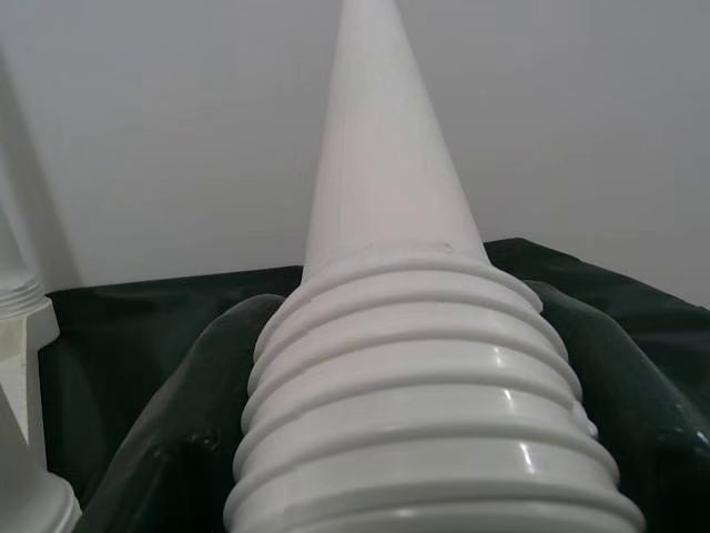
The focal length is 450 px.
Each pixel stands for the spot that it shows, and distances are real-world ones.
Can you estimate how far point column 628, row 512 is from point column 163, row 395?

The real-world distance between point column 163, row 395 and point column 628, row 512 is approximately 66 mm.

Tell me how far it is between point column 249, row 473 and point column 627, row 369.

From point column 249, row 473 to point column 627, row 369 it is 56 mm.

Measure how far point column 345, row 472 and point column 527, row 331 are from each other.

The distance from point column 345, row 472 to point column 527, row 331 is 31 mm.

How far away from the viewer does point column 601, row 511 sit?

The image puts point column 601, row 511 at a depth of 58 mm.

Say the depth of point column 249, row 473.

The depth of point column 249, row 473 is 61 mm.

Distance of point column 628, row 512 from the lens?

In this image, the depth of point column 628, row 512 is roughly 60 mm.

